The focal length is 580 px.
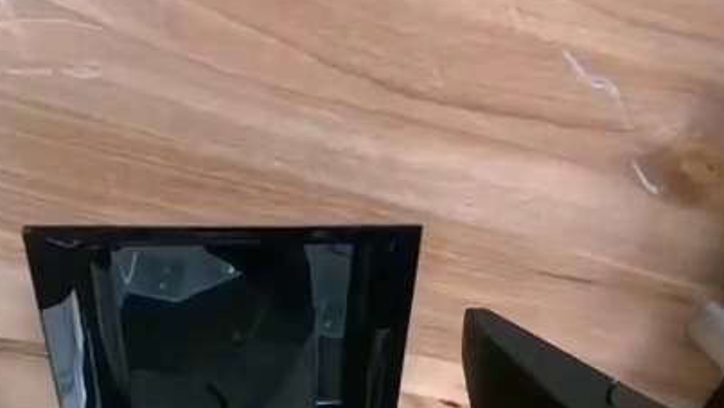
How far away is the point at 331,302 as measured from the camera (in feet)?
0.39

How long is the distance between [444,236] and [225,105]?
0.156 ft

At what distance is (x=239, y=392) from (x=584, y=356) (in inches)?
3.63

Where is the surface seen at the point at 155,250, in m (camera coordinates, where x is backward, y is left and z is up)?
(-0.107, 0.039, -0.009)

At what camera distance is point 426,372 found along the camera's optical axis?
0.13 m

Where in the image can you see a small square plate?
[221, 347]

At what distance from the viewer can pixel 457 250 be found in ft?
0.37

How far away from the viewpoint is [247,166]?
100mm

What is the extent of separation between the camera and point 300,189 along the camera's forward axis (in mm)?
104

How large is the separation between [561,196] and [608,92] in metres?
0.02

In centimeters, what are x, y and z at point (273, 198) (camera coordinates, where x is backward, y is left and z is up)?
(-10.4, 1.6, 0.1)

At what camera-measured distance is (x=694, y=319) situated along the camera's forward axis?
0.444 feet

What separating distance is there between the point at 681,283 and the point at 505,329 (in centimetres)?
6.0

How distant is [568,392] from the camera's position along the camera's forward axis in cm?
7.1

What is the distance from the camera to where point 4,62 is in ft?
0.29

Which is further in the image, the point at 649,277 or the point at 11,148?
the point at 649,277
